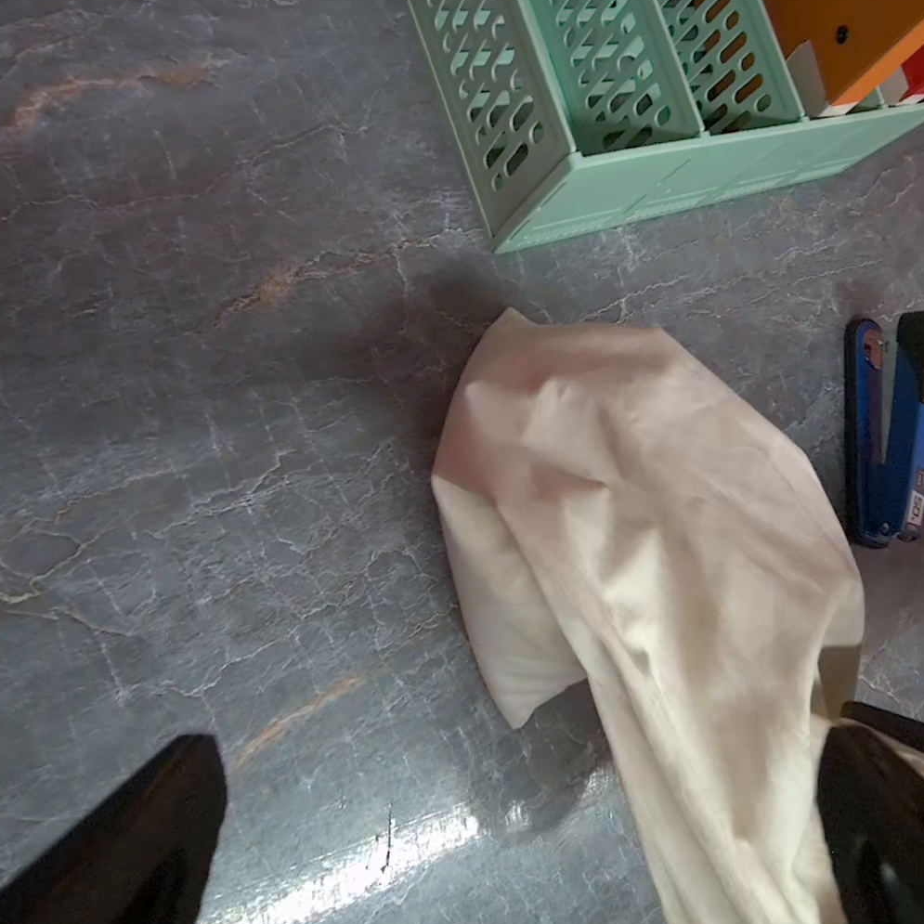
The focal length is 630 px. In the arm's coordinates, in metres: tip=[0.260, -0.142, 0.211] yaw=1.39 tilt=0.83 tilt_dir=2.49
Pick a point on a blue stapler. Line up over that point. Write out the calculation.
Blue stapler: at (890, 449)
Where the gripper would land: (311, 640)
Error right in the picture ≈ 0.361 m
Error up in the picture ≈ 0.101 m
Picture right, in the arm's axes = (cos(yaw), sin(yaw)) = (cos(1.39), sin(1.39)) = (0.180, 0.984)
Picture up, in the arm's axes = (-sin(yaw), cos(yaw)) = (-0.984, 0.180)
Move = error right · picture right + error up · picture up = 0.361 · (0.180, 0.984) + 0.101 · (-0.984, 0.180) = (-0.034, 0.373) m
Target = tip + move = (0.260, -0.142) + (-0.034, 0.373) = (0.226, 0.231) m
Distance to move = √((-0.034)² + 0.373²) = 0.375 m
Already lined up (within 0.02 m)? 0.375 ≥ 0.02, so no
